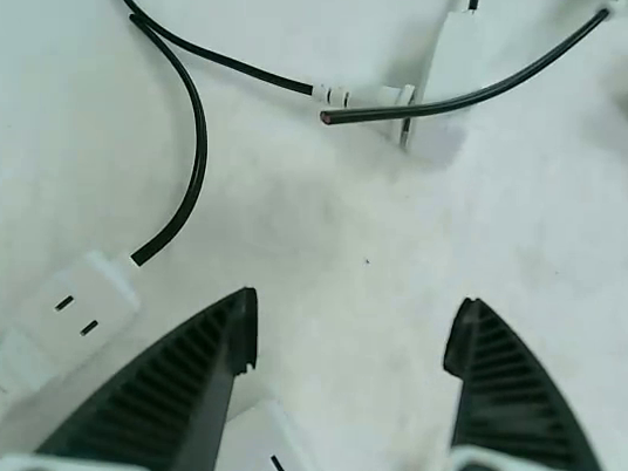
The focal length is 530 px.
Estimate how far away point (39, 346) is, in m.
0.20
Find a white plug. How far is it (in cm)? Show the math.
Position in the image: (87, 304)
Edges: (16, 312), (65, 374)
Size in pixels = sqrt((65 - 16)^2 + (374 - 312)^2) = 79 px
Actual size ≈ 3.1 cm
Distance from the camera = focal length * actual size / size in pixels = 530 * 3.1 / 79 = 20.8 cm
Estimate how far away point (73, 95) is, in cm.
22.7
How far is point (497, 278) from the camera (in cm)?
19.6
